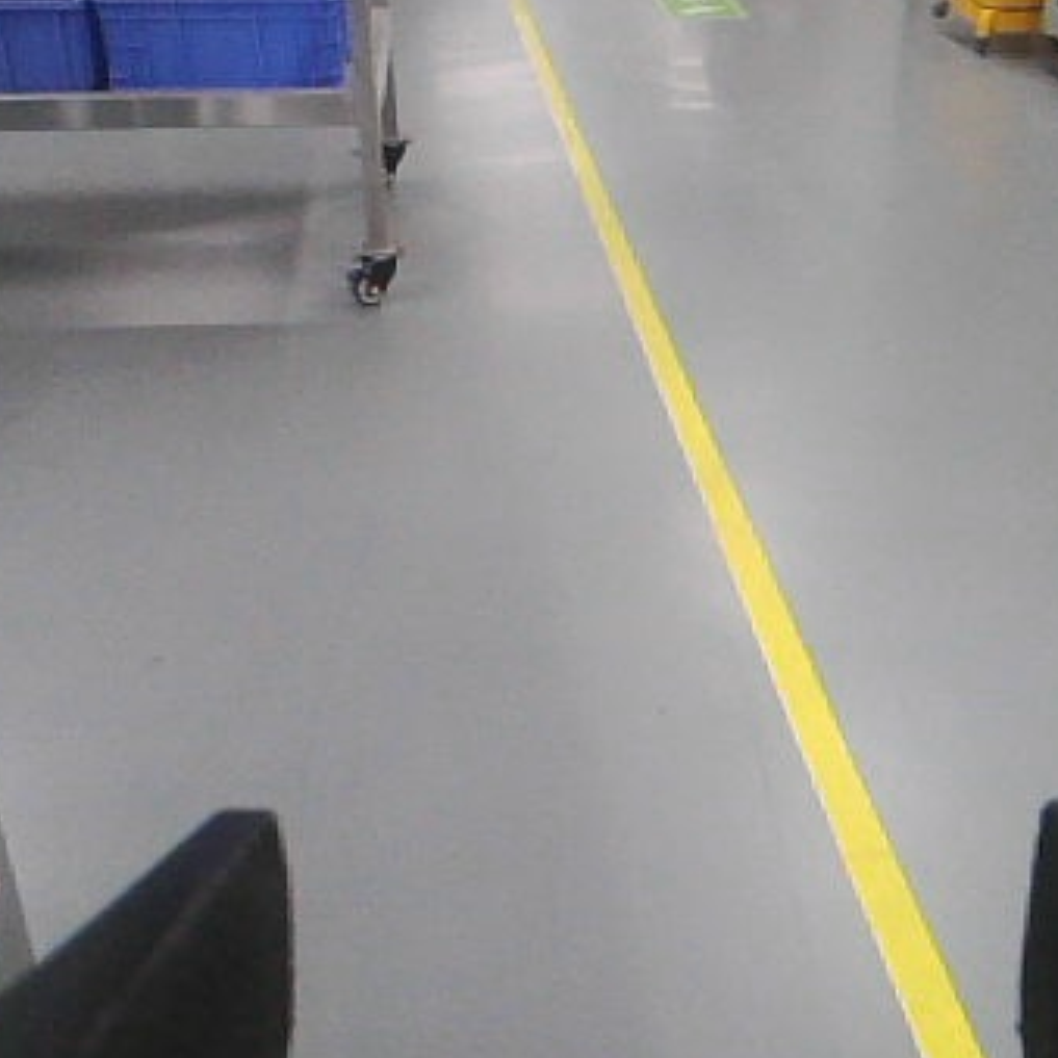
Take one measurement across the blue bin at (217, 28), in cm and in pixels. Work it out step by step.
Physical span ≈ 41.2 cm
Endpoints: (101, 28), (347, 28)
Span in the image = 347 - 101 = 246 px
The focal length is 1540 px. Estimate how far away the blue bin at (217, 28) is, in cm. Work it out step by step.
Depth = focal length * physical span / span in the image = 1540 * 41.2 / 246 = 257.9 cm
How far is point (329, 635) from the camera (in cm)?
192.5
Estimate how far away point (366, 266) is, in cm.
283.1
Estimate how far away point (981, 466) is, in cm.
235.8
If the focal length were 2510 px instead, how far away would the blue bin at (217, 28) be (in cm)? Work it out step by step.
Depth = focal length * physical span / span in the image = 2510 * 41.2 / 246 = 420.4 cm
